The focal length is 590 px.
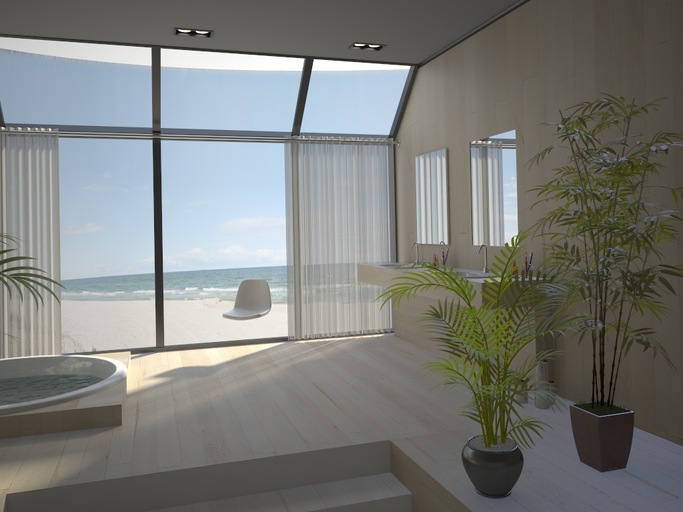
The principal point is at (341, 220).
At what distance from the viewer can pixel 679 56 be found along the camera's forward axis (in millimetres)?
2991

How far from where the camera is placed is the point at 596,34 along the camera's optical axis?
11.6 feet

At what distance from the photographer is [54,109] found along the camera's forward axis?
1449 centimetres

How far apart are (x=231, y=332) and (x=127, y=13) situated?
495 inches

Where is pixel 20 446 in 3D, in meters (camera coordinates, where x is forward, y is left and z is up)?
(3.20, 1.74, -1.23)

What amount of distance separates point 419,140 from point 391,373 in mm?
2386

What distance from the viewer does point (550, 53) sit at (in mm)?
3945

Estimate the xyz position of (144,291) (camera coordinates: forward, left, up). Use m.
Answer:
(15.36, 5.13, -1.85)

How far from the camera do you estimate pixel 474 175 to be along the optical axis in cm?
490

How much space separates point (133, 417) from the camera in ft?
12.0

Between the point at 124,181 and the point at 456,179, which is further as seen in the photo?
the point at 124,181

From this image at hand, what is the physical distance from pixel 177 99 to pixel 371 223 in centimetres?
1108

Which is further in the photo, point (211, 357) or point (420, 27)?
point (211, 357)

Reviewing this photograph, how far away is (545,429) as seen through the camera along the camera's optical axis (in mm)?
3300

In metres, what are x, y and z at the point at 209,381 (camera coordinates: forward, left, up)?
(4.52, 1.01, -1.23)

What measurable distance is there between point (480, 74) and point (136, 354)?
157 inches

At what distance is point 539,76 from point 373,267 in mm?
2402

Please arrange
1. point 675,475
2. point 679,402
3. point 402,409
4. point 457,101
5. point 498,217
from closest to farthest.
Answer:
point 675,475, point 679,402, point 402,409, point 498,217, point 457,101

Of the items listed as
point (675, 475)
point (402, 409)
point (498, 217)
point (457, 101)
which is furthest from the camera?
point (457, 101)

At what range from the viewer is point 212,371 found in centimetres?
484

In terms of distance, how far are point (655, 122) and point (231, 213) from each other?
1369 cm

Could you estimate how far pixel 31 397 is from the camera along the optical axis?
4105mm

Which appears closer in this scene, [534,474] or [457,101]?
[534,474]
